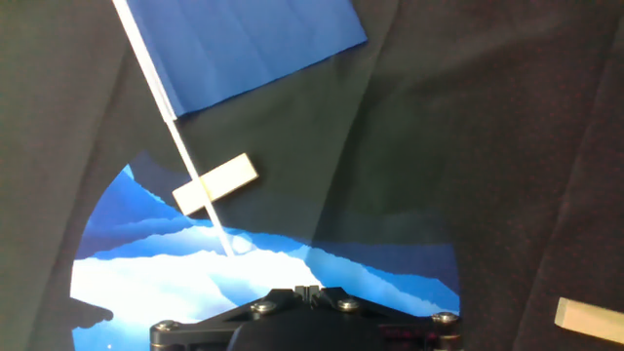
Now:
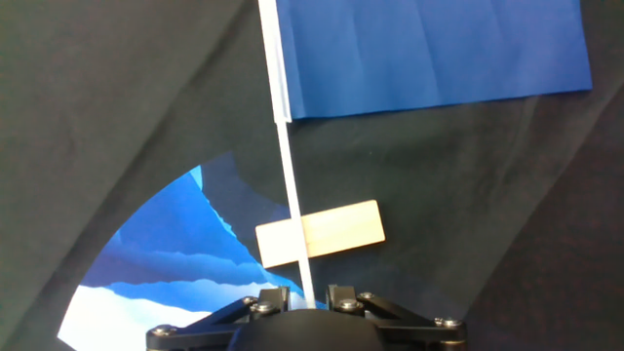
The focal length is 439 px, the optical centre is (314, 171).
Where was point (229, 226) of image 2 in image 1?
[158, 197]
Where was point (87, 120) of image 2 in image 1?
[49, 156]
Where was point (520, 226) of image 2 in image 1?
[345, 143]
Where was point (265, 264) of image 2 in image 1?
[185, 213]
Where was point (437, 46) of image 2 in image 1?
[259, 42]
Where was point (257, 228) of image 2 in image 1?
[173, 192]
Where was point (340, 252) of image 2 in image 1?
[234, 192]
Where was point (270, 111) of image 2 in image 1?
[160, 115]
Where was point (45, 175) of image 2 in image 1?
[33, 198]
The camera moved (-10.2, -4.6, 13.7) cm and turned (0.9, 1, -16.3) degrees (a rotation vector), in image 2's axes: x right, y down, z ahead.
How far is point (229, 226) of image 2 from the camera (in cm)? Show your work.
Same point in image 1: (158, 197)
Lens distortion: small
With the camera's turn undone = (158, 197) rotated by (-0.9, -1, 16.3) degrees = (147, 158)
Shift in x = 147 - 229 = -82 px
Pixels from centre = 147 - 314 = -167 px
Depth = (focal length * move right - pixels from centre * move ahead) / shift = (439 * (-10.2) - (-167) * 13.7) / (-82) = (-4477.8 - (-2287.9)) / (-82) = -2189.9 / (-82) = 26.7 cm
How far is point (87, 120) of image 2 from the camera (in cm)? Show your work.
Same point in image 1: (49, 156)
Lens distortion: small
With the camera's turn undone = (49, 156) rotated by (-0.9, -1, 16.3) degrees = (53, 87)
Shift in x = 53 - 87 = -34 px
Pixels from centre = 53 - 314 = -261 px
Depth = (focal length * move right - pixels from centre * move ahead) / shift = (439 * (-10.2) - (-261) * 13.7) / (-34) = (-4477.8 - (-3575.7)) / (-34) = -902.1 / (-34) = 26.5 cm
